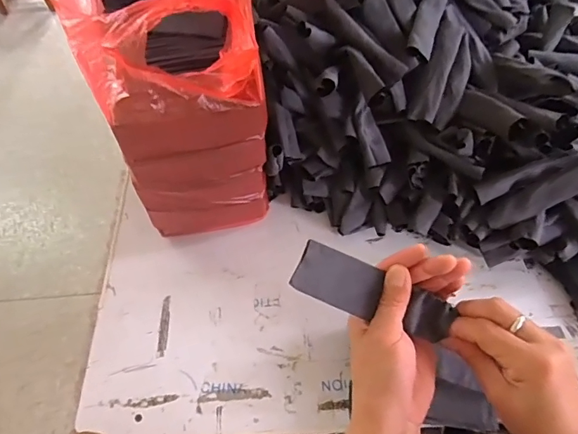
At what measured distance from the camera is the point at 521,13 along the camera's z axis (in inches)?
28.08

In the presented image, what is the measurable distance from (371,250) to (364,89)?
0.228 meters

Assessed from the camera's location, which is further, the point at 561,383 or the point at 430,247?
the point at 430,247

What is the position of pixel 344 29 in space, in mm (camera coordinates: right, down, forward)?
(74, -247, 582)

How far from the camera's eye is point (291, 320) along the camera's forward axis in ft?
1.893

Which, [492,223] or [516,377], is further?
[492,223]

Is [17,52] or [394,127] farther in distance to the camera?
[17,52]

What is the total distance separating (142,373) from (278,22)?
50.0cm

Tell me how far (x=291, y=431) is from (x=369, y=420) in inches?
8.19

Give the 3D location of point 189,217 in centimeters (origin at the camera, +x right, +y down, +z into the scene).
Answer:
(-13.6, 0.0, 61.4)

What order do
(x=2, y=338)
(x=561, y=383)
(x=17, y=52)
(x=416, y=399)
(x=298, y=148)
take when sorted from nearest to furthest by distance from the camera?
(x=561, y=383)
(x=416, y=399)
(x=298, y=148)
(x=2, y=338)
(x=17, y=52)

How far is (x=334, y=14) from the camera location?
1.912 ft

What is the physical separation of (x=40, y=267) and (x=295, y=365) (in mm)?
1321

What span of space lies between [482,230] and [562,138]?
0.144 m

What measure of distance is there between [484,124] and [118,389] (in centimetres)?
56.0

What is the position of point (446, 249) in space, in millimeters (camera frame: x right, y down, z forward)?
(222, 46, 617)

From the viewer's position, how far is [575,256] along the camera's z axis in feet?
1.827

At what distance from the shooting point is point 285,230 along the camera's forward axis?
0.653m

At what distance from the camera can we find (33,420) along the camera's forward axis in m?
1.258

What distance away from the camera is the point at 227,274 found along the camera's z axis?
2.024 ft

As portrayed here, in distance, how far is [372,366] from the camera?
0.333 m

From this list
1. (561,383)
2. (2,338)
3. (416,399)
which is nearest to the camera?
(561,383)

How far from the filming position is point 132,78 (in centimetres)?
41.9
